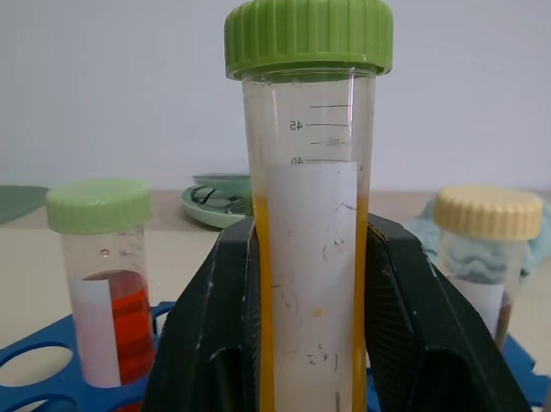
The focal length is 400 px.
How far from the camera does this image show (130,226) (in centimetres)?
13.8

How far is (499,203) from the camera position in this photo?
5.54 inches

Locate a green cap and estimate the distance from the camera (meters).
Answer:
[310, 37], 0.069 meters

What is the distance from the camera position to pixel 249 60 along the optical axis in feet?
0.240

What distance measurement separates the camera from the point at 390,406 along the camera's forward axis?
2.80 inches

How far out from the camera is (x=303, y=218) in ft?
0.255

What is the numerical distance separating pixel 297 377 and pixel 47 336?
0.146 metres

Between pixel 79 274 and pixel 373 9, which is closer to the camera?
pixel 373 9

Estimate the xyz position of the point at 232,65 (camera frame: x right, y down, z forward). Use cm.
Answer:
(-0.8, -2.7, 7.7)

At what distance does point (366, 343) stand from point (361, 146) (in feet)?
0.144

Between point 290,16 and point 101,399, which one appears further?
point 101,399

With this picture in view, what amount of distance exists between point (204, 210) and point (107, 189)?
1.023ft

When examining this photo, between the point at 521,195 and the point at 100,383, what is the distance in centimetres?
17.6

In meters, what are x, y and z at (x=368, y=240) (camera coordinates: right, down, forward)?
(0.020, 0.008, 0.088)

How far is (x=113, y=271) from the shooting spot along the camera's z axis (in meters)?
0.142

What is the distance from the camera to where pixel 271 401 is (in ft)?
0.290

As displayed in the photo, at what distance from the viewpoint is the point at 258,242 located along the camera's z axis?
3.44 inches
